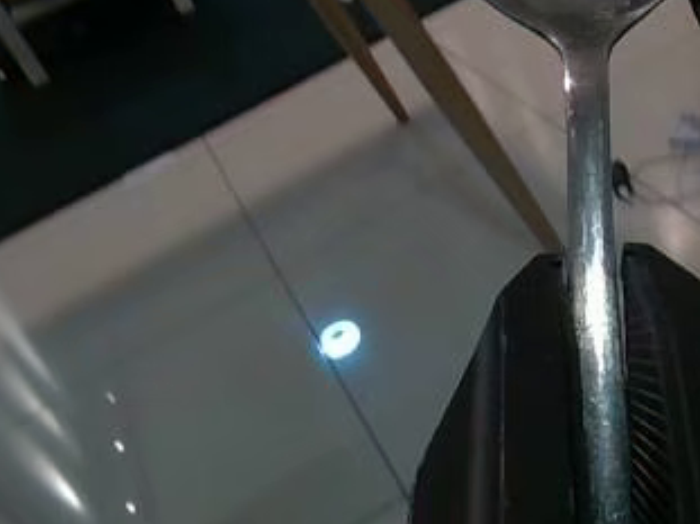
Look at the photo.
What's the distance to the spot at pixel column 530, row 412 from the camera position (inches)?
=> 2.9in
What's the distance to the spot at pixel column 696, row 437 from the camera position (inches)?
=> 2.8in
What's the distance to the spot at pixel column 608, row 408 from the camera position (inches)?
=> 3.1in
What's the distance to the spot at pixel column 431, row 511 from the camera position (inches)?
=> 2.9in
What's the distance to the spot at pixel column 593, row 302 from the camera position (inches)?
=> 3.4in
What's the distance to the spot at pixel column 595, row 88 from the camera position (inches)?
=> 4.3in
